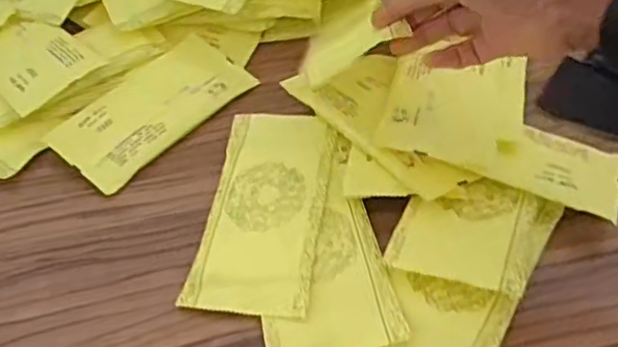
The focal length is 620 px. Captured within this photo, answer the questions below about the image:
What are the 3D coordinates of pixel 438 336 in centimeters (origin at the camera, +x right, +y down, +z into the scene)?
(7.8, 9.8, 37.3)

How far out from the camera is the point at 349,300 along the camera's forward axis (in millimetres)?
391

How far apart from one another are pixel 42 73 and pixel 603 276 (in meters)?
0.47

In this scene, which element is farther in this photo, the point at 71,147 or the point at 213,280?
the point at 71,147

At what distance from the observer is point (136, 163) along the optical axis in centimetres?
49.3

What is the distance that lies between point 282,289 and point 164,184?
14.7 centimetres

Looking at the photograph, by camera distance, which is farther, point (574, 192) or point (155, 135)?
point (155, 135)

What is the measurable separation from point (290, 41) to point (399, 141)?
21.2 cm

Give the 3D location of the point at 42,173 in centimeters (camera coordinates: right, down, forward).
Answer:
(-21.3, 0.0, 49.9)

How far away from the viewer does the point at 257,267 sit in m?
0.41

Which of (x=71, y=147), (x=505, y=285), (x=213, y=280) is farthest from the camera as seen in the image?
(x=71, y=147)

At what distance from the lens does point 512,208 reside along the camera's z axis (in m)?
0.42

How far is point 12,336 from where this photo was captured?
403 millimetres

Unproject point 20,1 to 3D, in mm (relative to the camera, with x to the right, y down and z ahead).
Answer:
(-287, -172, 621)

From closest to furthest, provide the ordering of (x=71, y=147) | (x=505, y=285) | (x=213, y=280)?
(x=505, y=285) < (x=213, y=280) < (x=71, y=147)

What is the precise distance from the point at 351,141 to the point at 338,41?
111 mm

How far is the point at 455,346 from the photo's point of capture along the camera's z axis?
0.37 m

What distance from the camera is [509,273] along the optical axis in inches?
14.84

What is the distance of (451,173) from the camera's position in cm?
43.0

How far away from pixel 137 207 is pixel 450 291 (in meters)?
0.24

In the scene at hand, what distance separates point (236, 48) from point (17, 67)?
0.20 metres

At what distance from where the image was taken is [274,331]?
0.38 metres

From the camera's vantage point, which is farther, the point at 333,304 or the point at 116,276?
the point at 116,276
